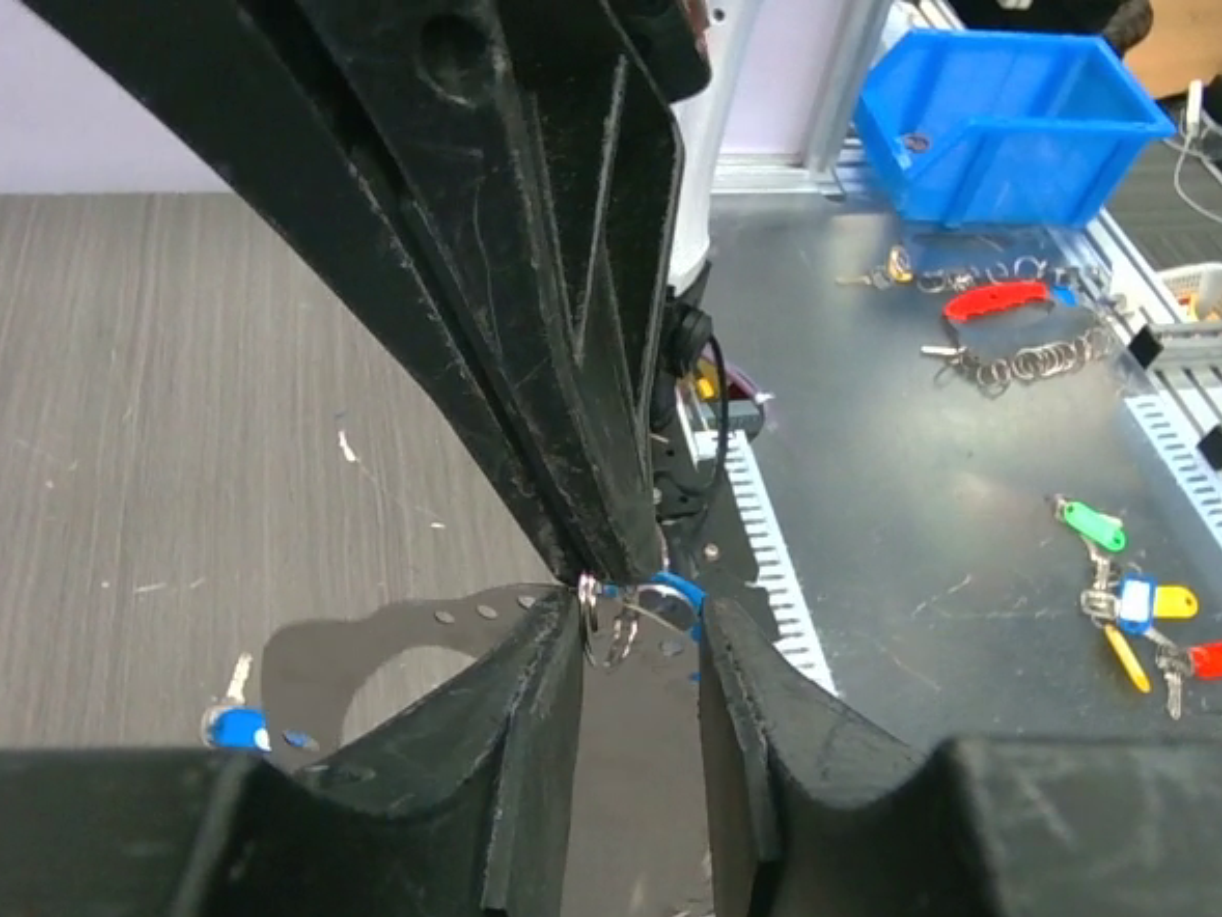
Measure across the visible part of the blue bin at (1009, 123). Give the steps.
Real size ≈ 27.3 cm
Edge pixels: (857, 125), (1168, 135)
Apparent size = √((1168 − 857)² + (135 − 125)²) = 311 px
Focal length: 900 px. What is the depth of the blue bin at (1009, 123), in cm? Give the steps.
Depth = focal length × real size ÷ apparent size = 900 × 27.3 ÷ 311 = 79.0 cm
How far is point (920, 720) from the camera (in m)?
0.549
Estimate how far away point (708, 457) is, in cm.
64.3
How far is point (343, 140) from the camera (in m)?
0.103
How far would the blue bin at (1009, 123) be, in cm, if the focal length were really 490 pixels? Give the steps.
Depth = focal length × real size ÷ apparent size = 490 × 27.3 ÷ 311 = 43.0 cm
